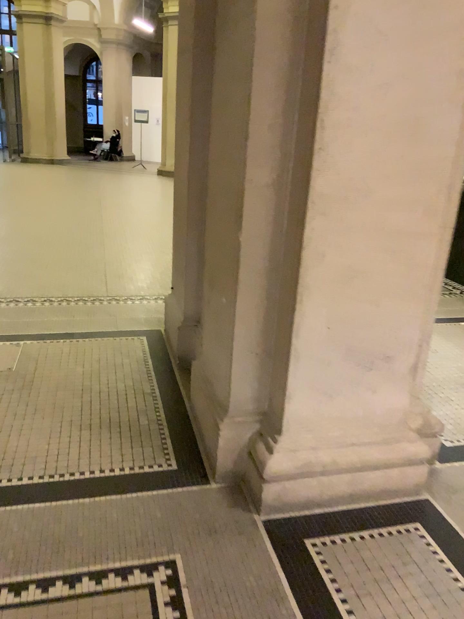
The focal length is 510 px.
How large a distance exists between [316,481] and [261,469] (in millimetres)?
218

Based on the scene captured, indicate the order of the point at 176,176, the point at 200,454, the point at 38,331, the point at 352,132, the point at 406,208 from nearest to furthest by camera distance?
the point at 352,132
the point at 406,208
the point at 200,454
the point at 176,176
the point at 38,331

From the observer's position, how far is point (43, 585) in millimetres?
1582

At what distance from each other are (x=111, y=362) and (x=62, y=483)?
3.66 feet

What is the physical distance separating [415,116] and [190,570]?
5.42 ft

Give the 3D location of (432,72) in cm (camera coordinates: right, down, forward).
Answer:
(64, -73, 164)

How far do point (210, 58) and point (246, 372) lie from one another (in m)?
1.63

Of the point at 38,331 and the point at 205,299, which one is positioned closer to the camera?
the point at 205,299

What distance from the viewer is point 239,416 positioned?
6.78 ft

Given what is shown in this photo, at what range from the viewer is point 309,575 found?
1.69 meters

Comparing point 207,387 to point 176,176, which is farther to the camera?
point 176,176

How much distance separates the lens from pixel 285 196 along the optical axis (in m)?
1.84

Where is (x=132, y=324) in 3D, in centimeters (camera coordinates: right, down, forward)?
(-71, 15, 370)

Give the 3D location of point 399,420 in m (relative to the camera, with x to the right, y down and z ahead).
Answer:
(0.67, 0.47, 2.06)

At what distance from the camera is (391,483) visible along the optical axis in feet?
6.79

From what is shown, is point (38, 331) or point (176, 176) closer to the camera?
point (176, 176)

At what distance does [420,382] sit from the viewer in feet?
9.92

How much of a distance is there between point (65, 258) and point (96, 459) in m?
3.11

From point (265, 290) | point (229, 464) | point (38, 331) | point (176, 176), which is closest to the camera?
point (265, 290)

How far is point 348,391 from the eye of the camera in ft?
6.47

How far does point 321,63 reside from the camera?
5.10 feet

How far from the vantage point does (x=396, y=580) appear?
5.56ft

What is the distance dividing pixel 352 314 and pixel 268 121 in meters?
0.74
